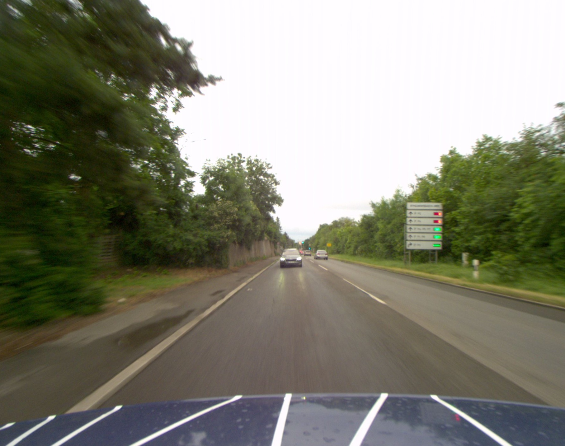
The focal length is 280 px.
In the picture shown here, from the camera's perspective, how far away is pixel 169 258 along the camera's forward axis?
48.4 ft

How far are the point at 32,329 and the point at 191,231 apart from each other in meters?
11.1

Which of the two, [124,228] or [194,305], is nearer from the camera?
[194,305]

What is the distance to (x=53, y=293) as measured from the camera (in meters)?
5.02

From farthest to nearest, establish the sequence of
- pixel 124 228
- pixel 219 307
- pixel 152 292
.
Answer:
pixel 124 228 > pixel 152 292 > pixel 219 307

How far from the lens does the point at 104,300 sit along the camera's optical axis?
21.4 feet

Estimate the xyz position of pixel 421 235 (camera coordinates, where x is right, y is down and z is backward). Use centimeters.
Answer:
(993, 96, -1995)

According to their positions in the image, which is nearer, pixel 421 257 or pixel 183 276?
pixel 183 276

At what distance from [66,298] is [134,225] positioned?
42.9ft

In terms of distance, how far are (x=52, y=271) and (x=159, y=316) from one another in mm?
2238

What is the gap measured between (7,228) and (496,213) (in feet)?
65.8

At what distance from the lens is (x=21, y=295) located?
4788 millimetres

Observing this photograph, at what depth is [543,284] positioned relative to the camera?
1099 cm

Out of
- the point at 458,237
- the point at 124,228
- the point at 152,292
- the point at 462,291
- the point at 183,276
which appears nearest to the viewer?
the point at 152,292

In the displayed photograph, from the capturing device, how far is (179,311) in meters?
7.00

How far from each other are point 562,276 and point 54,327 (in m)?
16.8

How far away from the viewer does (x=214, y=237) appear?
15.3m

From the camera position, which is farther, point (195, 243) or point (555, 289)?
point (195, 243)

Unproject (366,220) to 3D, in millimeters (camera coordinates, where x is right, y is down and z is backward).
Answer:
(11358, -196, -37895)

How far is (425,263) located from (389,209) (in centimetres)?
1545

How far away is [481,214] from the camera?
18.6 m

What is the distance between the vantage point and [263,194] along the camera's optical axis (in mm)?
33976

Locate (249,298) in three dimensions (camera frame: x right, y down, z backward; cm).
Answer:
(-104, 246, -900)
